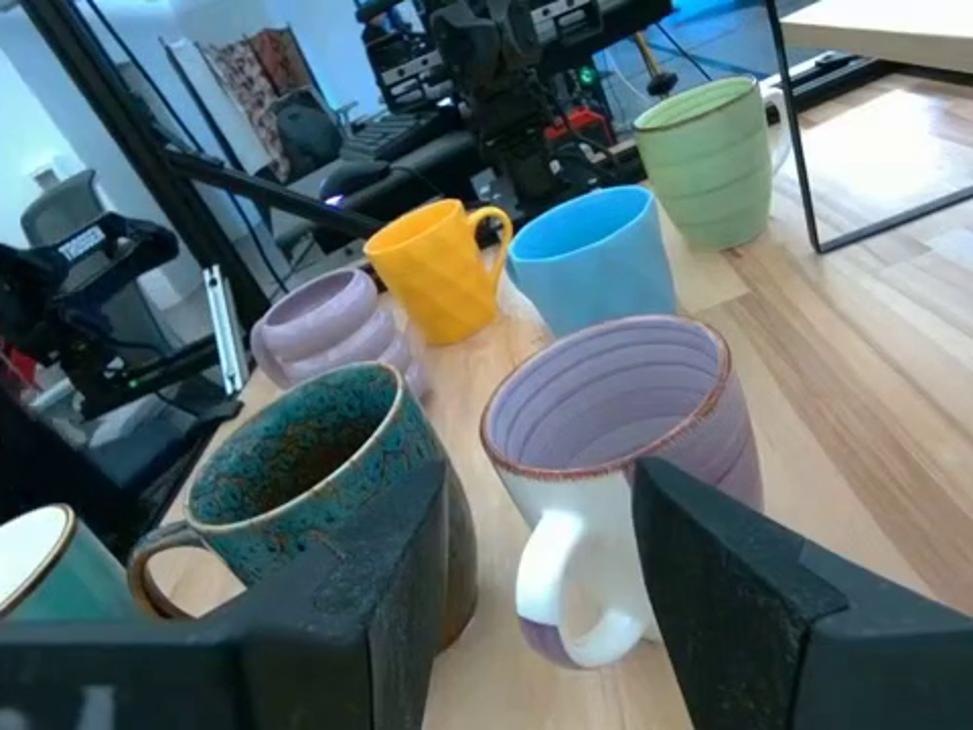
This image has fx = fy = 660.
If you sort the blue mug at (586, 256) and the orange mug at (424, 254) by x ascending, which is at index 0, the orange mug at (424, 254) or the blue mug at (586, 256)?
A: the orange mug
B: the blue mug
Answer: A: the orange mug
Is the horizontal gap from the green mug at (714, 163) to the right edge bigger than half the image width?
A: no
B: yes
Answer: A: no
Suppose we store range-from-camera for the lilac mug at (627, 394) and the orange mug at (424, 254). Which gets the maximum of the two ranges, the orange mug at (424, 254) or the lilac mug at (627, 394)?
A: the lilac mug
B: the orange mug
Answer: B: the orange mug
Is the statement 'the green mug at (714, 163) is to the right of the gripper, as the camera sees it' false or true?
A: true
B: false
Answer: A: true
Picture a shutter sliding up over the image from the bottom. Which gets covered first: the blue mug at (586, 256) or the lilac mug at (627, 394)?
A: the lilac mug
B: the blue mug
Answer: A: the lilac mug
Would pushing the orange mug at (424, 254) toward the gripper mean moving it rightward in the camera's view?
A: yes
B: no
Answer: A: yes
